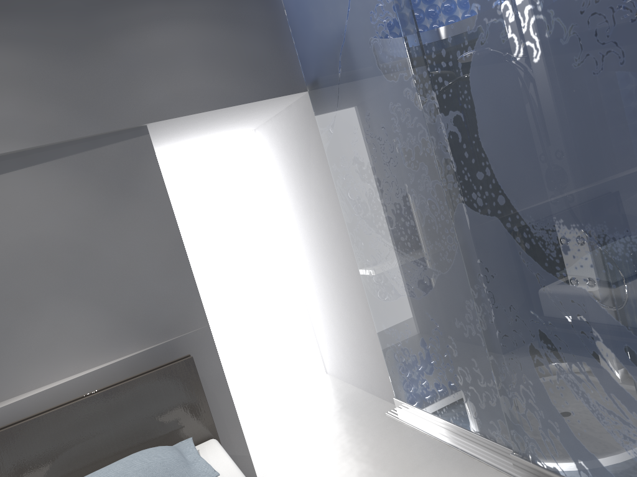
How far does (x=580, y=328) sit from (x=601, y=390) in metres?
0.23

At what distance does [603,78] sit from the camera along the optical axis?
1.55 m

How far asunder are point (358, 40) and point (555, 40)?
3.72 ft

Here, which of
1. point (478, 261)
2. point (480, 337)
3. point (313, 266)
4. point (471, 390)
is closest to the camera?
point (478, 261)

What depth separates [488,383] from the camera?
8.18 feet

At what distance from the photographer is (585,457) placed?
6.73ft

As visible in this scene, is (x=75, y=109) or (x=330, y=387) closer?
(x=75, y=109)

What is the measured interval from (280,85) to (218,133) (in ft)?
2.82

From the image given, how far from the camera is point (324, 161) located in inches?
131

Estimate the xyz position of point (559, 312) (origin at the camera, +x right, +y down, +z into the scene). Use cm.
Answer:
(85, 26, 195)

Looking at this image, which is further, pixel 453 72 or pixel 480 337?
pixel 480 337

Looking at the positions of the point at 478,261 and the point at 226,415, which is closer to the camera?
the point at 478,261

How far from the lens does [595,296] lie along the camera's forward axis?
1794 mm

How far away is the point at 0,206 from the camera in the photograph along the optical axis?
8.46 ft

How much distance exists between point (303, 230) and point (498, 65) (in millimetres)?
2261

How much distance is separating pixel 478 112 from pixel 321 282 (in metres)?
2.16

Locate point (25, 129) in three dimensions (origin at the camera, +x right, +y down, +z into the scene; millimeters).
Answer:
(-1375, -512, 2586)

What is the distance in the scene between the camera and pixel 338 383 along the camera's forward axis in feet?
13.5

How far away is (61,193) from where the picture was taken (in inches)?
106

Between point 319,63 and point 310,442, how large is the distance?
2.19 meters

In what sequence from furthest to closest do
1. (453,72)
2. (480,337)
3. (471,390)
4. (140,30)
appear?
(140,30) → (471,390) → (480,337) → (453,72)

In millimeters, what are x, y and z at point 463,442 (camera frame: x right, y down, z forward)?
(735, 1035, 2793)

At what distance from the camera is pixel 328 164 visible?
330cm
